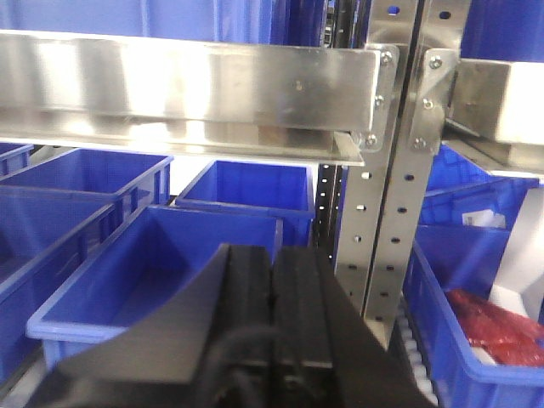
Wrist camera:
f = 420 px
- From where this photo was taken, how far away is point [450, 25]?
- 0.451 m
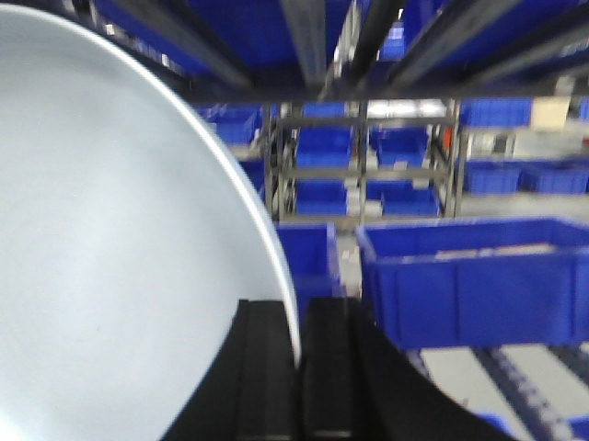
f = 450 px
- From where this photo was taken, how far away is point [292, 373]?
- 0.093 m
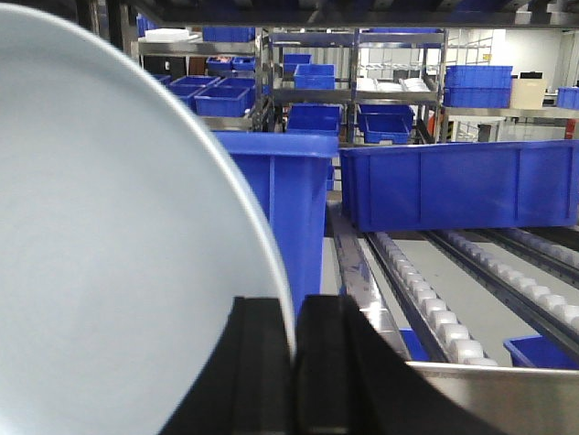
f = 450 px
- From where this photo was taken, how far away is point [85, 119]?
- 0.139 m
